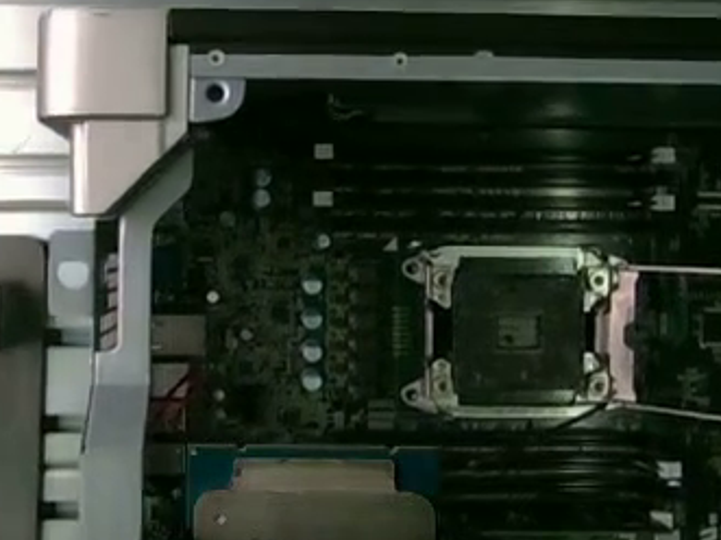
What's the depth to the point at <149, 35>? Depth: 22.4 cm.
In three-dimensional space, how far apart are the point at <678, 423> and the motherboard socket at <508, 327>? My estimate is 8.9 cm.
What's the z-distance of the motherboard socket at <508, 327> from the camera? It's roughly 39.5 cm from the lens.
